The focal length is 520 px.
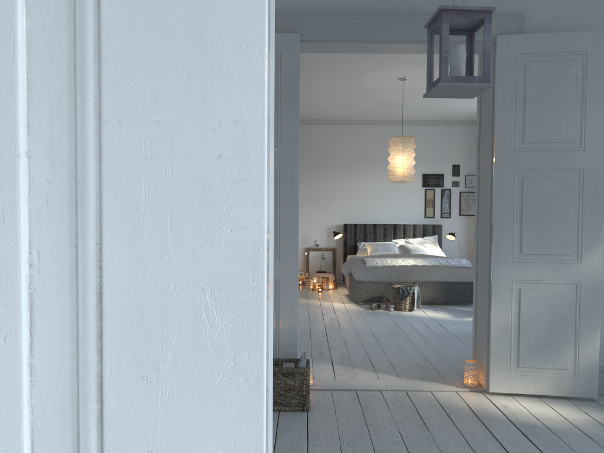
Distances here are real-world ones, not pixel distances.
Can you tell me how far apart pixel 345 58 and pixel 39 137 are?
5.41m

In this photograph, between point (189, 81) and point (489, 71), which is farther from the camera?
point (489, 71)

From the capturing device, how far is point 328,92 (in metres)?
6.98

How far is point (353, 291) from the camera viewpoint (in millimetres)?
7353

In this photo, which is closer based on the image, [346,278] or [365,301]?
[365,301]

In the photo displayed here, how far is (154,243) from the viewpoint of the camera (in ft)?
1.28

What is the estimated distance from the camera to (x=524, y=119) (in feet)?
11.0

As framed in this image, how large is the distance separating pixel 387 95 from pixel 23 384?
713 cm

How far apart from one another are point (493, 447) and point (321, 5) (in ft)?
9.31

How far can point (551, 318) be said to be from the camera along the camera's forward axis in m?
3.38

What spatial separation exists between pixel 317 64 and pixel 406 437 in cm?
414

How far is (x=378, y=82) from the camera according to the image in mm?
6436

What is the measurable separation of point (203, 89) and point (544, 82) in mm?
3472

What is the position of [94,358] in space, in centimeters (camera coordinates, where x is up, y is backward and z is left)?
(-9, -39, 16)

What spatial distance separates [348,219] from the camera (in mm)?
9069

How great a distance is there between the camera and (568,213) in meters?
3.34

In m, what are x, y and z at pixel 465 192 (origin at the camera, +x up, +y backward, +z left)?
(0.75, -9.03, -2.83)

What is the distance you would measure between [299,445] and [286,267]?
1.14m

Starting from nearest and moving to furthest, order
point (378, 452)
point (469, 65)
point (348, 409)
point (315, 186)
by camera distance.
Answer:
1. point (469, 65)
2. point (378, 452)
3. point (348, 409)
4. point (315, 186)

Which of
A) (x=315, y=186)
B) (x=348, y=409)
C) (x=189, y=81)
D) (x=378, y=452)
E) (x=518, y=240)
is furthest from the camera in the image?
(x=315, y=186)

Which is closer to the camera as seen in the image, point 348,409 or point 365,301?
point 348,409

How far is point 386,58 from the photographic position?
214 inches

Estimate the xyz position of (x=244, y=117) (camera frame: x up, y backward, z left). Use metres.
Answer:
(0.09, -0.38, 0.04)
